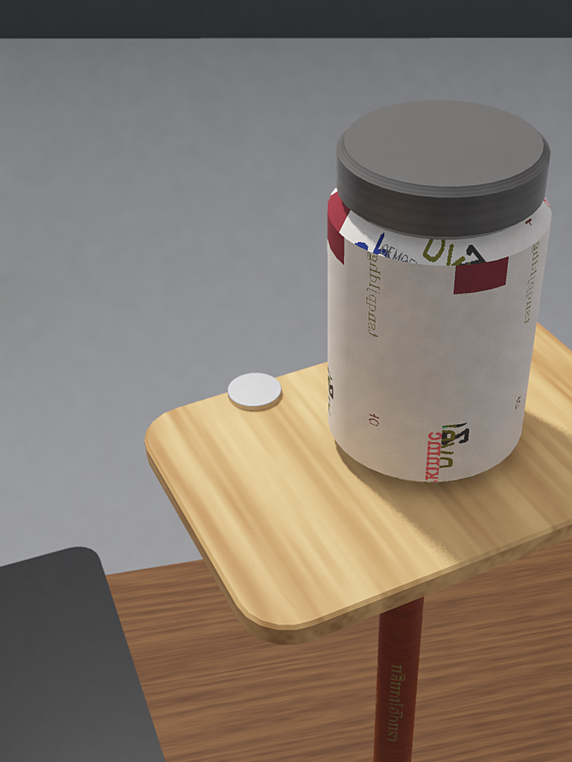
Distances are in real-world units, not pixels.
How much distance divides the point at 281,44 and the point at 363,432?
3.36m

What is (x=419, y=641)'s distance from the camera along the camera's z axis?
0.40 metres

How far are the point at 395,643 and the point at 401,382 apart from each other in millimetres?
132

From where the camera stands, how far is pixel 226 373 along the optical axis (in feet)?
6.97

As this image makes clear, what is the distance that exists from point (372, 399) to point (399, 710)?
0.530 ft

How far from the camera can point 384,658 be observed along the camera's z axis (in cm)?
40.4

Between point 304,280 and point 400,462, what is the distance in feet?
6.80

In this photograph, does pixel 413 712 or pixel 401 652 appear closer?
pixel 401 652

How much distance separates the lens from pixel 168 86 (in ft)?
10.65

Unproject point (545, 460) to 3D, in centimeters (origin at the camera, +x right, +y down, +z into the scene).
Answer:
(8.0, 2.4, 33.8)

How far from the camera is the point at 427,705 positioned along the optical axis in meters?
0.55

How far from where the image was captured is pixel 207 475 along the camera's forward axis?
13.25 inches

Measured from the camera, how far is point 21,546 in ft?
5.80

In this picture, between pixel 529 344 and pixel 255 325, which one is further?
pixel 255 325

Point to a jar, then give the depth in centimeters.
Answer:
(434, 286), 28.2 centimeters

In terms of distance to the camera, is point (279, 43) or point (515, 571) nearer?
point (515, 571)

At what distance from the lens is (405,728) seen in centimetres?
42.7

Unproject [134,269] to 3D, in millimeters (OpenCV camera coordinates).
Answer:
(-337, -249, 2437)
